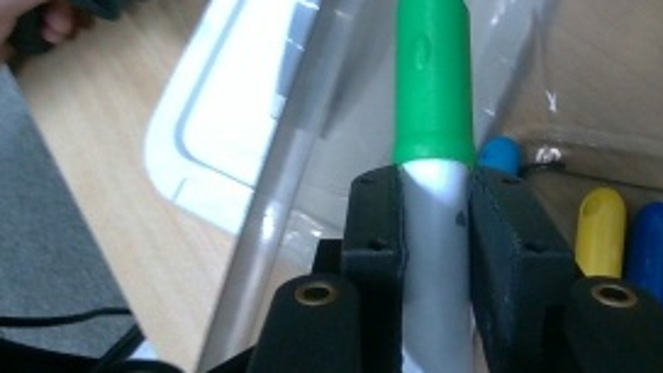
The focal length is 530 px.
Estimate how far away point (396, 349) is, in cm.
8.1
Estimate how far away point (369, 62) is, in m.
0.25
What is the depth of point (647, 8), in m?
0.23
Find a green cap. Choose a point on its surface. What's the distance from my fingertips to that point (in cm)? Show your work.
Where the fingertips would meet: at (423, 220), depth ≈ 11.2 cm
Green cap: at (432, 69), depth ≈ 11.2 cm
Ahead = object depth - fingertip depth = 11.2 - 11.2 = 0.0 cm
Right of the fingertips ≈ 0.2 cm
Down from the fingertips ≈ -3.2 cm
Straight-line distance = √(ahead² + right² + down²) = √(0.0² + 0.2² + (-3.2)²) = 3.2 cm
